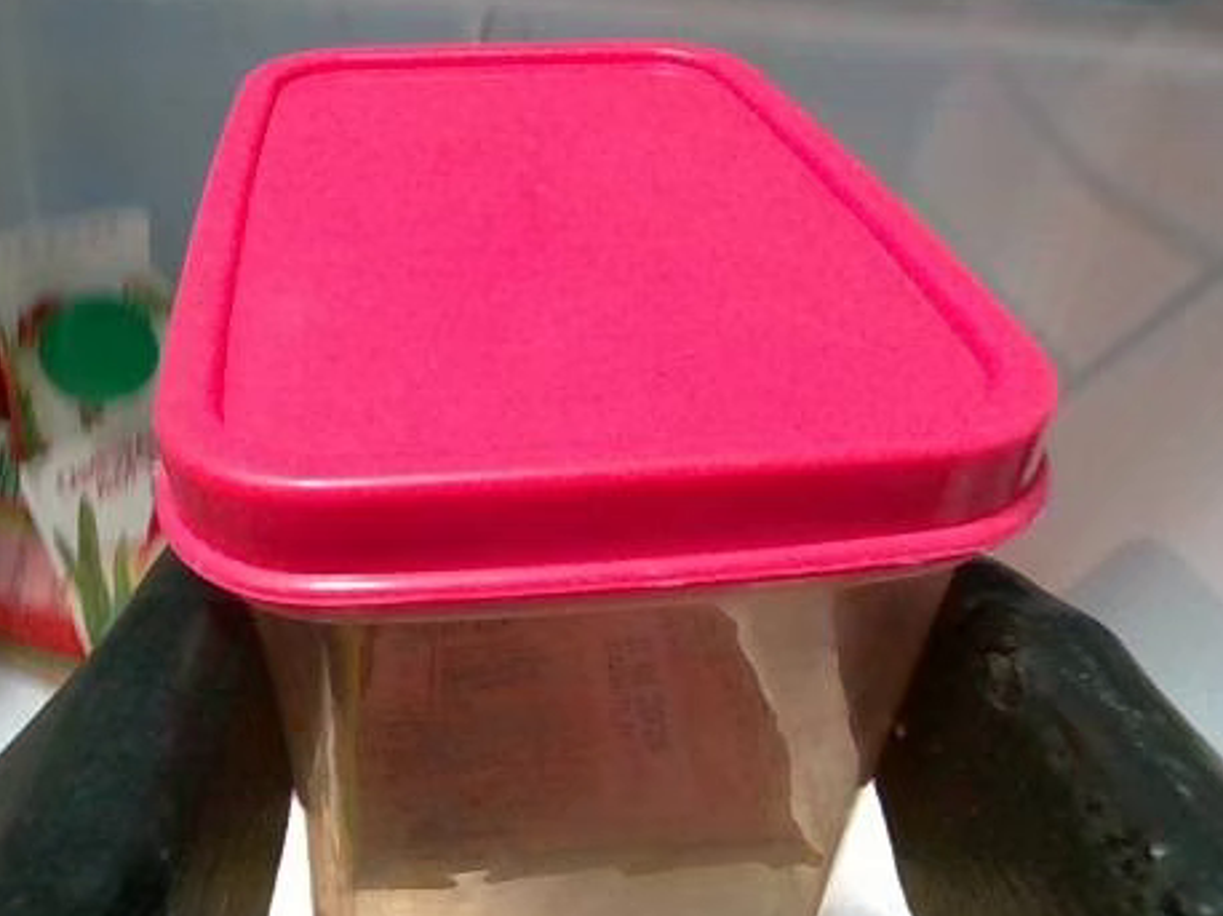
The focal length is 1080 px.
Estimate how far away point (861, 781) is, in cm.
9.0
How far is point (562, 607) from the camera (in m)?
0.07
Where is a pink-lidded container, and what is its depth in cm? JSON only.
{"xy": [594, 428], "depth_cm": 6.9}
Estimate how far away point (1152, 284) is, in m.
0.29
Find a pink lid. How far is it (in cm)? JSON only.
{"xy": [559, 316], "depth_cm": 8.4}
